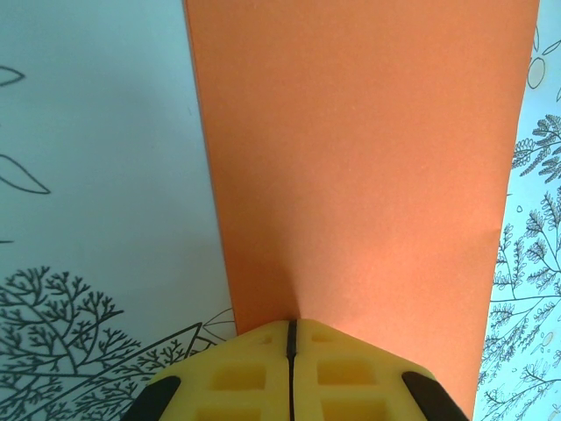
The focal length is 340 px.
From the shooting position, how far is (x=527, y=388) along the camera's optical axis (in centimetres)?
19.1

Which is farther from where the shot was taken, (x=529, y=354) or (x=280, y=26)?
(x=529, y=354)

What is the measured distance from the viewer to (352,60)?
0.252 ft

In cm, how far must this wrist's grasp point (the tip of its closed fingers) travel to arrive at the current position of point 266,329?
1.3

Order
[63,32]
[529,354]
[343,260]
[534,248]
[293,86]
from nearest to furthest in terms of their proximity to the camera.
[63,32] < [293,86] < [343,260] < [534,248] < [529,354]

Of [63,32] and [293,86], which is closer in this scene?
[63,32]

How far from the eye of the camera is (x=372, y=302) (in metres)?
0.105

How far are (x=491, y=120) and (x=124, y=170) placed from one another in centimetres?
10.5

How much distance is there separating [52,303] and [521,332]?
0.194 m

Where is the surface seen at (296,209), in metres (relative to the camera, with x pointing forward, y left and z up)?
(0.082, -0.003, 0.000)

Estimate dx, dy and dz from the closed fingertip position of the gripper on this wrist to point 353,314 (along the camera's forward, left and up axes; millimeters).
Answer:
(9, -19, 3)

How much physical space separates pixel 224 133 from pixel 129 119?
0.058 ft

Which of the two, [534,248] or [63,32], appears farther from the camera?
[534,248]

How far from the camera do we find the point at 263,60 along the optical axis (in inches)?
2.67

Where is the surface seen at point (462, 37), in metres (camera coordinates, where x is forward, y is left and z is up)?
(0.090, -0.047, 0.046)

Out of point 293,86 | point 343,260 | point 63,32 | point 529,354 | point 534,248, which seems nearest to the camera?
point 63,32

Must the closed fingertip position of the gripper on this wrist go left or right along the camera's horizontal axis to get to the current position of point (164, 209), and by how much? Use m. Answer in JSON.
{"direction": "left", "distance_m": 0.025}

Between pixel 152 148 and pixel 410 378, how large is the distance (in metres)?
0.063

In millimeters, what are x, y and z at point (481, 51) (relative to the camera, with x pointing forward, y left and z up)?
(94, -55, 45)

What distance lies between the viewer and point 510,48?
9.9 cm

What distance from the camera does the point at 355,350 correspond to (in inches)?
2.83

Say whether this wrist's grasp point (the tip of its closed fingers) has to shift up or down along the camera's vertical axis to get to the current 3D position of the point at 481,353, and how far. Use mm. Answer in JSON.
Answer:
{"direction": "down", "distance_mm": 29}

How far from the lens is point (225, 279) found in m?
0.079

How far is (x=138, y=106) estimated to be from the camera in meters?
0.060

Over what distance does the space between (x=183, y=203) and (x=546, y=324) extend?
199 mm

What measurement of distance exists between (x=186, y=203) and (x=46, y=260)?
0.027m

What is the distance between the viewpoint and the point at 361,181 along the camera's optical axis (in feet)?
0.290
